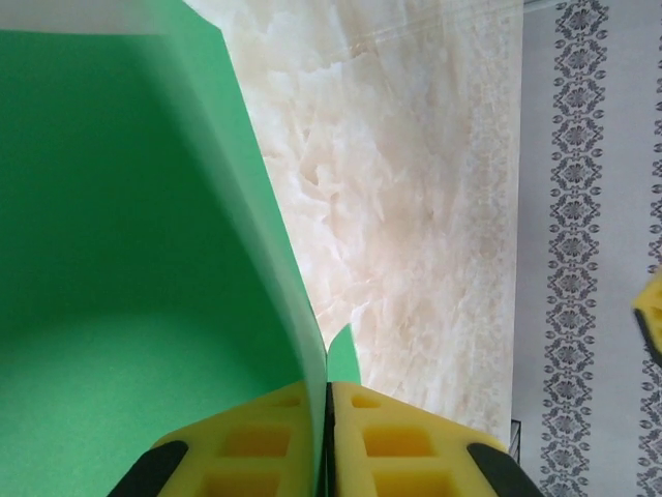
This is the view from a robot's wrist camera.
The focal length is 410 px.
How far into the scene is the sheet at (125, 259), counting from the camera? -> 11.2cm.
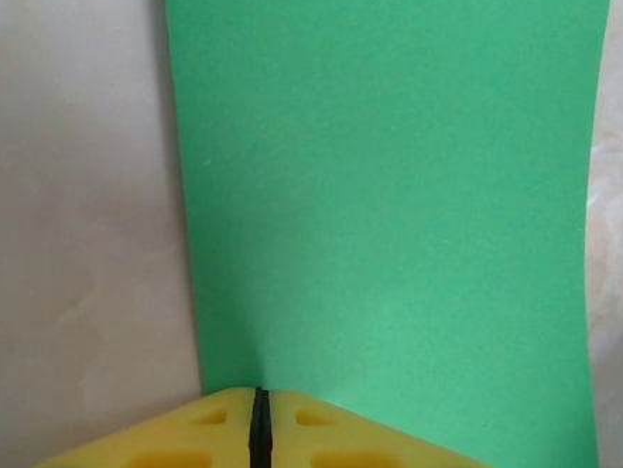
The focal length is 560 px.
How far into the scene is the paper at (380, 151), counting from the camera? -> 9.7cm.
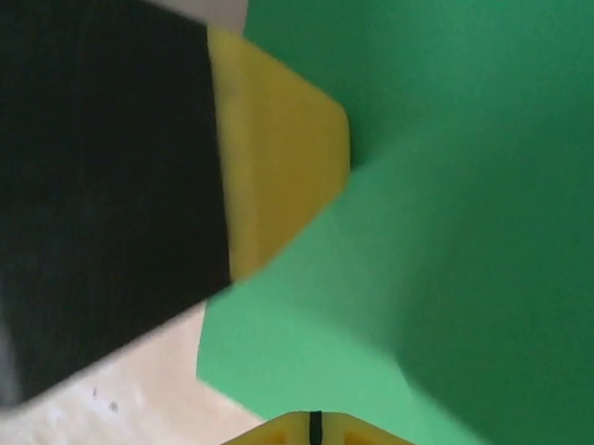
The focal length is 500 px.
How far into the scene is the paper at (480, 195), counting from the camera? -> 9.0cm.
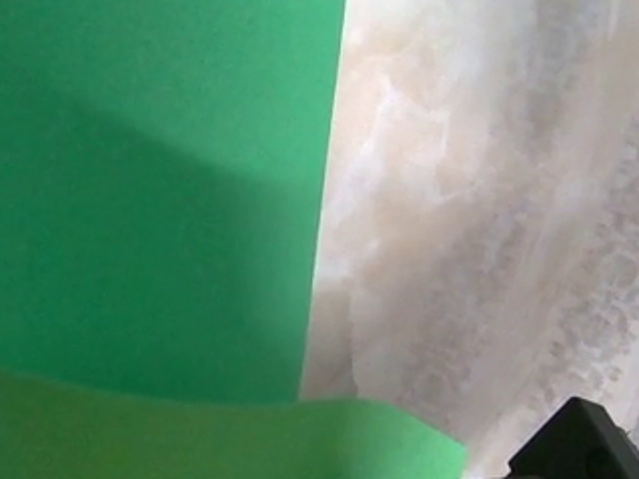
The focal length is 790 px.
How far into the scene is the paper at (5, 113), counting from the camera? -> 6.7cm.
